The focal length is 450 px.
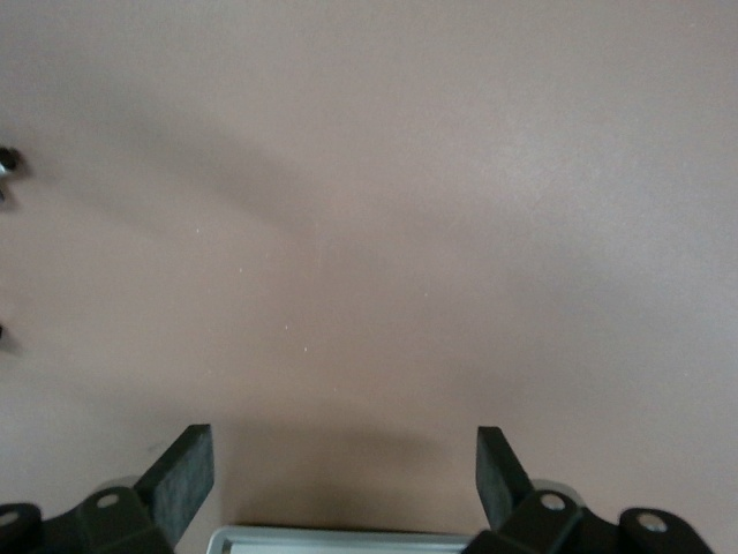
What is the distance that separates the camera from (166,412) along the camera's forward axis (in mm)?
393

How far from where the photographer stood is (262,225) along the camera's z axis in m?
0.33

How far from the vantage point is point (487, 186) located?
32.5 centimetres

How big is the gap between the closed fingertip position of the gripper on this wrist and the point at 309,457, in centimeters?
28.0

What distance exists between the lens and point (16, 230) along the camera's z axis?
1.059 feet

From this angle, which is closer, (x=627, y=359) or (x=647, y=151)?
(x=647, y=151)

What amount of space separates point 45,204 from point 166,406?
0.19m

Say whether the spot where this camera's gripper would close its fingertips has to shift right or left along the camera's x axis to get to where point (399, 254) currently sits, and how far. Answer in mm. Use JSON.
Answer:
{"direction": "right", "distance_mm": 31}

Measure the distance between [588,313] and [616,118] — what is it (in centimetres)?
15.4

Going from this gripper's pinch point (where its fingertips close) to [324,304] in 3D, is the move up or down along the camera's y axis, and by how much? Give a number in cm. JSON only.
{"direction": "up", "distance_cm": 4.5}

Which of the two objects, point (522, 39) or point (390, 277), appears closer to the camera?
point (522, 39)

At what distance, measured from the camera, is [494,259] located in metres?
0.35

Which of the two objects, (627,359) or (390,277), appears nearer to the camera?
(390,277)

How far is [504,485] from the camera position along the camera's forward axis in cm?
11.6

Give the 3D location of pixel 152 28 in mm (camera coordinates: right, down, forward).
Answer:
(-137, -158, 277)

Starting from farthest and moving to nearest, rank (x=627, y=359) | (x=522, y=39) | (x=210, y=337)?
(x=627, y=359) → (x=210, y=337) → (x=522, y=39)

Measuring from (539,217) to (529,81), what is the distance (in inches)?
3.79

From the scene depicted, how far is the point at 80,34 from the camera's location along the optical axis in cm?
27.6

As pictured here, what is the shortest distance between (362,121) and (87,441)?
1.215 ft

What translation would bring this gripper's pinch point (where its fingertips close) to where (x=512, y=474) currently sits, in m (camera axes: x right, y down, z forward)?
(0.048, -0.011, -0.046)

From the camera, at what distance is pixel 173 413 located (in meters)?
0.39

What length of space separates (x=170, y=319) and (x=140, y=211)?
0.288 feet

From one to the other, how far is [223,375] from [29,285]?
161 mm

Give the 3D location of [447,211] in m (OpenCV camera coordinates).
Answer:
(0.056, -0.052, 0.331)

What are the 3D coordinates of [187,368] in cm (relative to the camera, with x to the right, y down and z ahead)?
(-15.6, 7.3, 37.5)

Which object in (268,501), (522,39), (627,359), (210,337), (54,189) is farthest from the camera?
(268,501)

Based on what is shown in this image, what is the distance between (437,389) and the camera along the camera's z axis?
1.297ft
